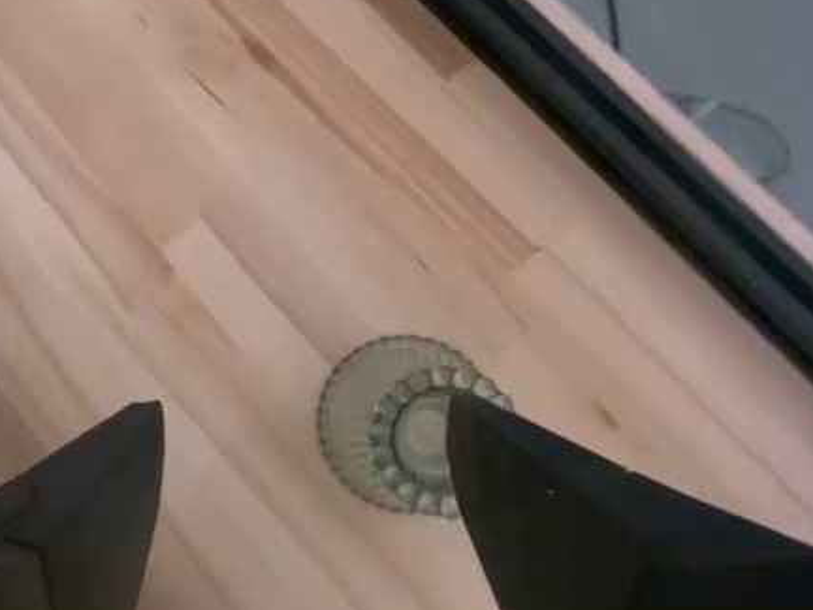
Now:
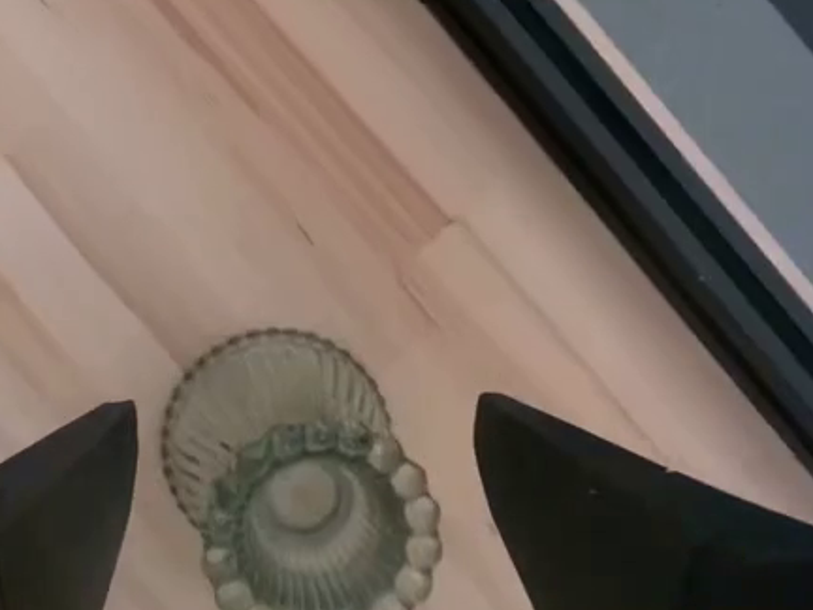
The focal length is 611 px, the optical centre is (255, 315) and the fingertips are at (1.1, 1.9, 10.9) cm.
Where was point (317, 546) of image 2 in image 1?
[442, 465]
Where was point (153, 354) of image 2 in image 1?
[309, 356]
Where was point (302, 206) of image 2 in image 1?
[418, 243]
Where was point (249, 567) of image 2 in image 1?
[410, 475]
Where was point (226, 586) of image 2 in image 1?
[401, 486]
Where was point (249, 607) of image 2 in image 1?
[420, 494]
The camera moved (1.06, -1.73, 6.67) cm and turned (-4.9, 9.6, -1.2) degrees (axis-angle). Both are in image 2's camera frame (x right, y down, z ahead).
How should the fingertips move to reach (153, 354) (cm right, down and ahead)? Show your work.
Same point in image 1: (309, 356)
Lens distortion: small
Corrected for the turn = (309, 356) rotated by (4.9, -9.6, 1.2) degrees = (206, 304)
Shift in x = 206 - 153 = 53 px
Pixels from centre = 206 - 255 = -49 px
Depth = (focal length · move right - pixels from centre · move ahead) / shift = (611 · 1.06 - (-49) · 6.67) / 53 = (647.66 - (-326.83)) / 53 = 974.49 / 53 = 18.4 cm
Right of the camera = (x - centre x) · depth / focal length = (153 - 255) · 18.4 / 611 = -3.1 cm
Down from the camera = (y - centre y) · depth / focal length = (354 - 315) · 18.4 / 611 = 1.2 cm
From the fingertips = (right, down, depth) - fingertips = (-3.1, 1.2, 18.4) - (1.1, 1.9, 10.9) = (-4.2, -0.7, 7.5) cm
Between the fingers? no
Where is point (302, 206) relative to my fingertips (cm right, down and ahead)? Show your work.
Same point in image 1: (418, 243)
Lens distortion: small
Corrected for the turn = (418, 243) rotated by (4.9, -9.6, 1.2) degrees = (315, 195)
Shift in x = 315 - 302 = 13 px
Pixels from centre = 315 - 255 = 60 px
Depth = (focal length · move right - pixels from centre · move ahead) / shift = (611 · 1.06 - 60 · 6.67) / 13 = (647.66 - 400.2) / 13 = 247.46 / 13 = 19.0 cm
Right of the camera = (x - centre x) · depth / focal length = (302 - 255) · 19.0 / 611 = 1.5 cm
Down from the camera = (y - centre y) · depth / focal length = (206 - 315) · 19.0 / 611 = -3.4 cm
From the fingertips = (right, down, depth) - fingertips = (1.5, -3.4, 19.0) - (1.1, 1.9, 10.9) = (0.4, -5.3, 8.1) cm
Between the fingers? no
